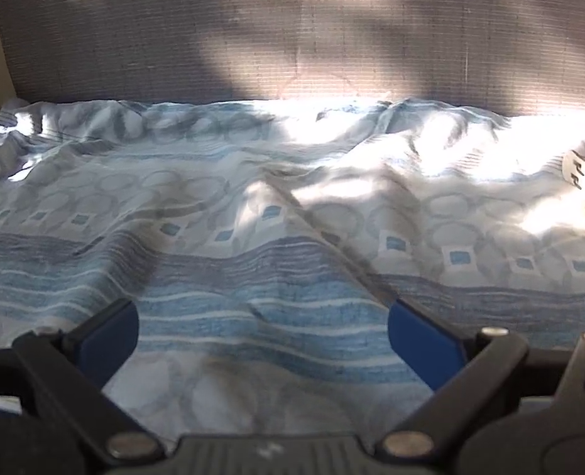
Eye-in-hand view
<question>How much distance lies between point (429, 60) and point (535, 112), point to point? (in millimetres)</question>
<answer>112 mm</answer>
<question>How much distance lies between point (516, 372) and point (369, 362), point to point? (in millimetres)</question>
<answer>90 mm</answer>
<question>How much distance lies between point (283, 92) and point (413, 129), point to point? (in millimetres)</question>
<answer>118 mm</answer>
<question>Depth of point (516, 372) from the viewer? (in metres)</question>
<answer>0.081 m</answer>
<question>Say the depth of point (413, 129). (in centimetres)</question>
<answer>35.1 cm</answer>
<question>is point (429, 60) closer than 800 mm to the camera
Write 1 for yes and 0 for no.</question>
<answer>1</answer>
